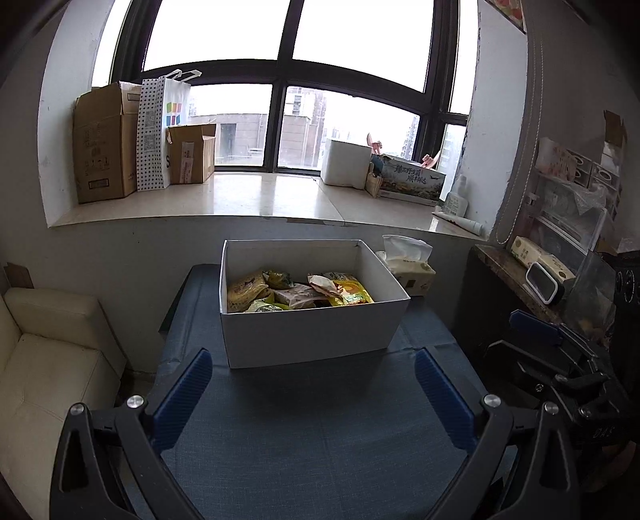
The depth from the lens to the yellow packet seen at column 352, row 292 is 43 cm.
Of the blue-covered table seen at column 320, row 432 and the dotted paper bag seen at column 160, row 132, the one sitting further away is the dotted paper bag.
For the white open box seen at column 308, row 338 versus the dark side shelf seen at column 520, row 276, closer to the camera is the white open box.
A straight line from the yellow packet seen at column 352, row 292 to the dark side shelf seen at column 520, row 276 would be 57 cm long.
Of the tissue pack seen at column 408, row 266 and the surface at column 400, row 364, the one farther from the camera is the tissue pack seen at column 408, row 266.
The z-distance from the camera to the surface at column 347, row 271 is 55 cm.
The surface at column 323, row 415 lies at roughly 31 cm from the camera.
